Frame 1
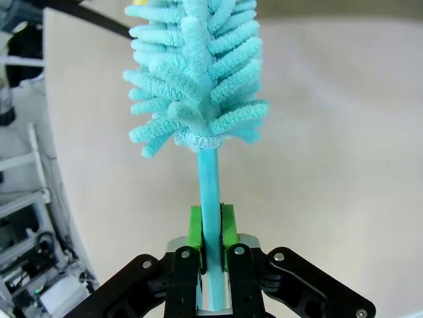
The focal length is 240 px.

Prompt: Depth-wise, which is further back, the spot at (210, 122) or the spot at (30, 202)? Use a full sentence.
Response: Depth comparison of the spot at (210, 122) and the spot at (30, 202): the farther is the spot at (30, 202).

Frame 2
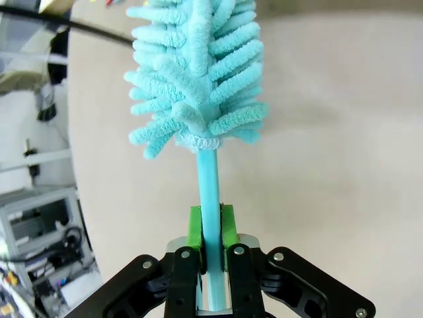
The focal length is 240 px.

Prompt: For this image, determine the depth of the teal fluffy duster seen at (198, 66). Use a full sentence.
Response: Seen from the camera, the teal fluffy duster seen at (198, 66) lies at a depth of 0.100 m.

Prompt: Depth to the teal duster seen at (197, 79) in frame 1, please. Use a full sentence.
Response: In camera coordinates, the teal duster seen at (197, 79) in frame 1 has a depth of 0.101 m.

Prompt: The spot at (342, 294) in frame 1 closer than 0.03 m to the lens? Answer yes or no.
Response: no

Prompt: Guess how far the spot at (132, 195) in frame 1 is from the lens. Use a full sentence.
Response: The scene depth at the spot at (132, 195) in frame 1 is 0.280 m.

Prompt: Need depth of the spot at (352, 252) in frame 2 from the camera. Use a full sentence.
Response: The spot at (352, 252) in frame 2 has a depth from the camera of 0.203 m.

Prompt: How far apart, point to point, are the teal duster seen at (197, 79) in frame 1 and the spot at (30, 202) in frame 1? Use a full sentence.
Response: As the crow flies, the teal duster seen at (197, 79) in frame 1 to the spot at (30, 202) in frame 1 is 1.733 m.

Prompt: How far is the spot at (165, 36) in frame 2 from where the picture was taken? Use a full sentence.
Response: The scene depth at the spot at (165, 36) in frame 2 is 0.099 m.

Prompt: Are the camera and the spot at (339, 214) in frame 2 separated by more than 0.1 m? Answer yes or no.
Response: yes

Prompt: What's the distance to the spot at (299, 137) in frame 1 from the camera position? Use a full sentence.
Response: The spot at (299, 137) in frame 1 sits 0.226 m from the camera.

